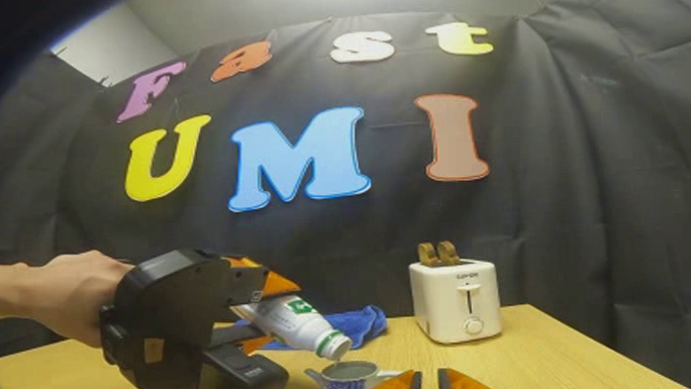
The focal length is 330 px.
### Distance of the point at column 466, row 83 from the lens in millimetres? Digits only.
813

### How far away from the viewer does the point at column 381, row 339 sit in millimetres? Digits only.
541

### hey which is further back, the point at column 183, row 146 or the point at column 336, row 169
point at column 183, row 146

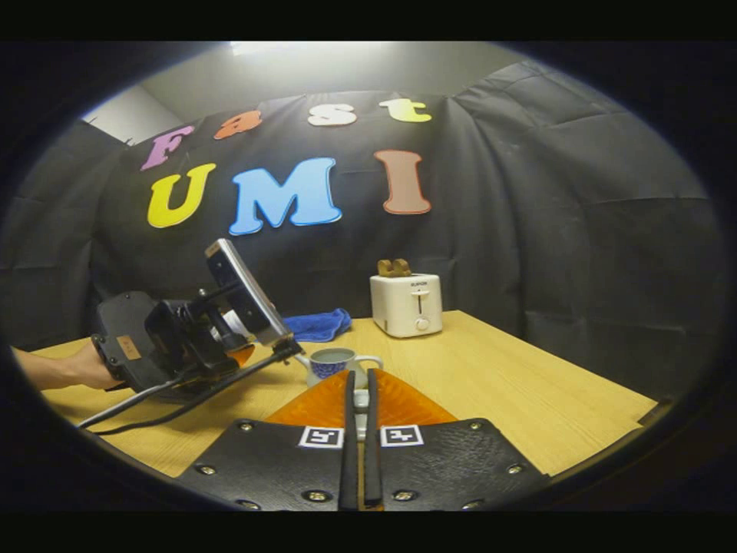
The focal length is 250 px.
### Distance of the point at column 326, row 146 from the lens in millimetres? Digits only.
747

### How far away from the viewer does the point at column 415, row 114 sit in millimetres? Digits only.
791

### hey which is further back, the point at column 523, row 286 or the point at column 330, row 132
point at column 330, row 132

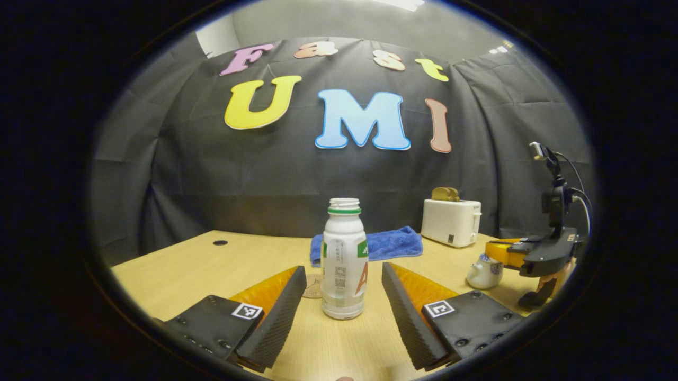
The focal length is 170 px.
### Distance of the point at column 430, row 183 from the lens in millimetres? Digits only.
661

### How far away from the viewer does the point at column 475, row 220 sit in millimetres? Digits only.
412

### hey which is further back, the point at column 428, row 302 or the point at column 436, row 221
point at column 436, row 221

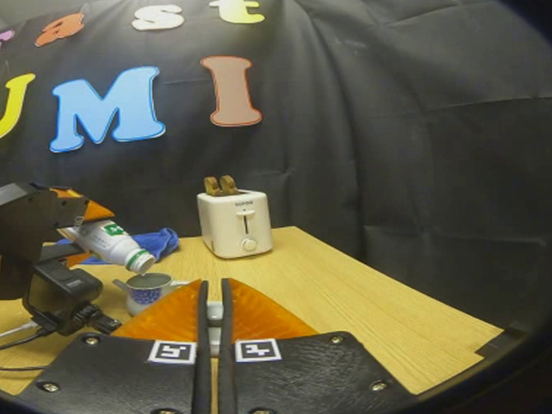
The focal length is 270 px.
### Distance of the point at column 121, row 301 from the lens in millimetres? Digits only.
330

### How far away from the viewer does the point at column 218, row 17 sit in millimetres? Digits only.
708

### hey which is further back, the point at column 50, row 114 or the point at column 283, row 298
point at column 50, row 114

